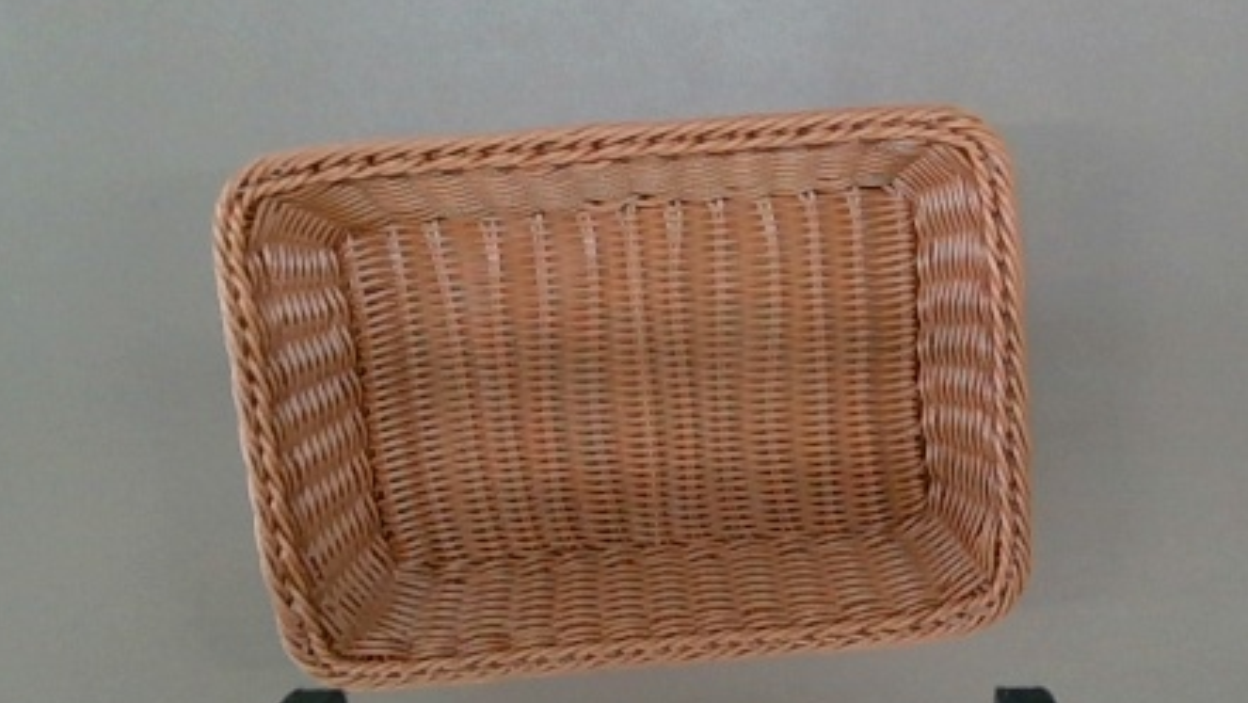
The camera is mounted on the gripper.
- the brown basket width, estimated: 24 cm
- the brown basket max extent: 34 cm
